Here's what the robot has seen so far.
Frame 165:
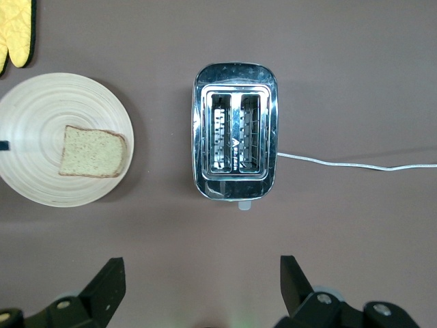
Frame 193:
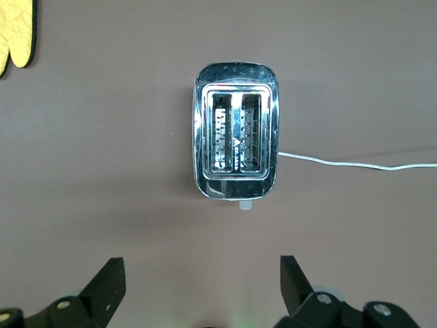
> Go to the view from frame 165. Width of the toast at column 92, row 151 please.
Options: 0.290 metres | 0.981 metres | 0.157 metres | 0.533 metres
0.157 metres
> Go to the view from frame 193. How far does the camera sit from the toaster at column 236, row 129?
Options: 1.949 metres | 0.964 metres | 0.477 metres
0.477 metres
